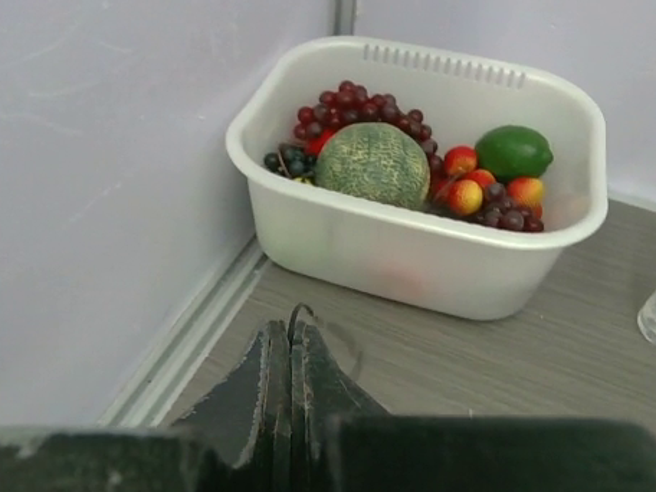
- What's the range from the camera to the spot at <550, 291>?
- Roughly 60.2 cm.
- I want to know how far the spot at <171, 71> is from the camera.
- Around 45.5 cm.
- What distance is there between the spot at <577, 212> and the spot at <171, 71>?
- Around 37.2 cm.
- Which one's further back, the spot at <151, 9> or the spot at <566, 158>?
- That would be the spot at <566, 158>.
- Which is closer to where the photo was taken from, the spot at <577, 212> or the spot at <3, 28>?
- The spot at <3, 28> is in front.
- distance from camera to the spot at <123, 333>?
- The spot at <123, 333> sits about 50.3 cm away.
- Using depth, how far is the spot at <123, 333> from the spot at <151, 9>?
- Best guess: 27.5 cm.
